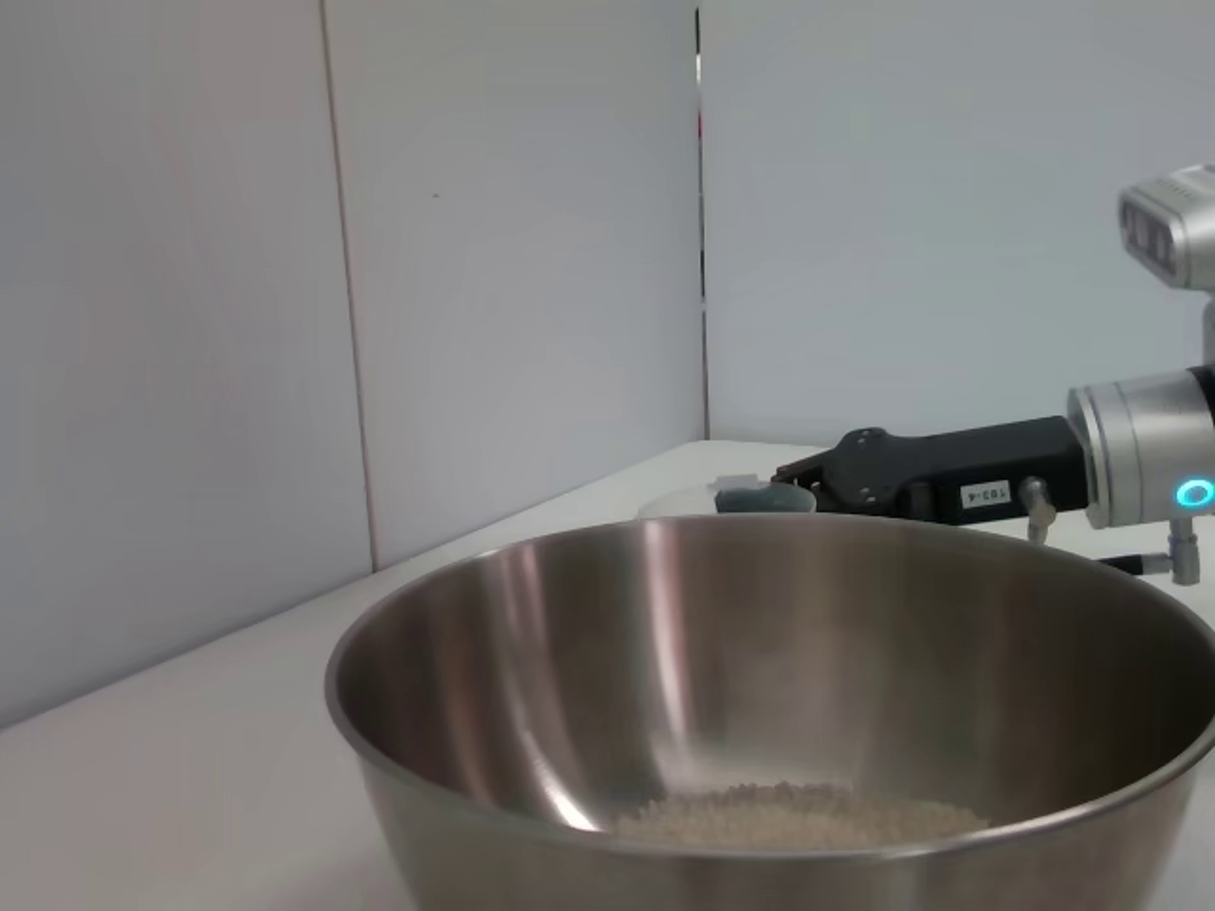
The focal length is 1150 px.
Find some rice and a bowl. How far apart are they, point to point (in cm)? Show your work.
Rice: at (786, 817), depth ≈ 37.1 cm
Bowl: at (562, 682), depth ≈ 37.5 cm
Gap in the image plane ≈ 8.3 cm
Depth gap = 37.5 - 37.1 = 0.4 cm
Total distance = sqrt(gap in the image plane^2 + depth gap^2) = sqrt(8.3^2 + 0.4^2) = 8.3 cm
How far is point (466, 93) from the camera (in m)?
0.689
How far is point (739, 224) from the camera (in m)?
0.934
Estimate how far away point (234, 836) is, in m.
0.389
